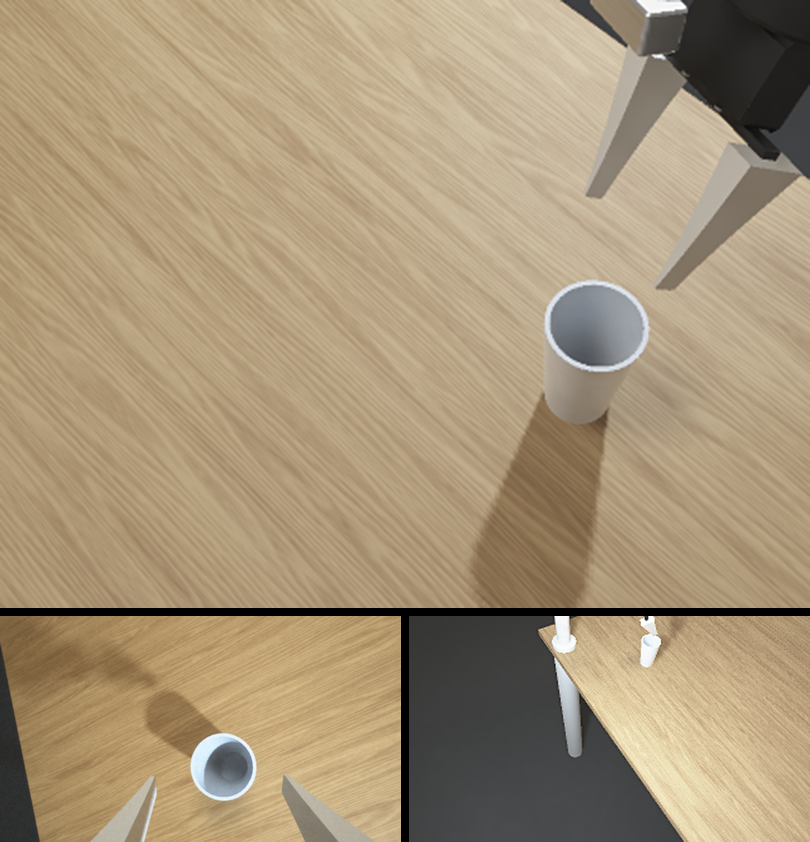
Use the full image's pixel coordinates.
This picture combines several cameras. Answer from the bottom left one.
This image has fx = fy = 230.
Of the two, the cup at (223, 767) and the spot at pixel (149, 685), which is closest to the camera? Answer in JSON.
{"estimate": "cup at (223, 767)"}
what depth is the spot at pixel (85, 821) at
Use centimetres. Answer in JSON.
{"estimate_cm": 37.0}
Estimate the distance that separates the cup at (223, 767) and the spot at pixel (149, 685). Use centimetres. Answer in JSON.
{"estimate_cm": 18.2}
Tell me the distance from the viewpoint to the spot at pixel (241, 643). Use centimetres. Answer in JSON.
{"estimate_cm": 35.2}
Give the depth of the spot at pixel (75, 670) relative to the camera. Use centimetres. Answer in JSON.
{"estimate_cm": 42.6}
Distance, the spot at pixel (85, 821) to the spot at pixel (97, 810)? Use centimetres. Answer in JSON.
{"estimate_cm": 2.8}
Tell me the distance from the viewpoint to the spot at pixel (97, 810). Use centimetres. Answer in JSON.
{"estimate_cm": 36.8}
depth from camera for the spot at pixel (94, 672)
Use centimetres. Answer in JSON.
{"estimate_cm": 41.4}
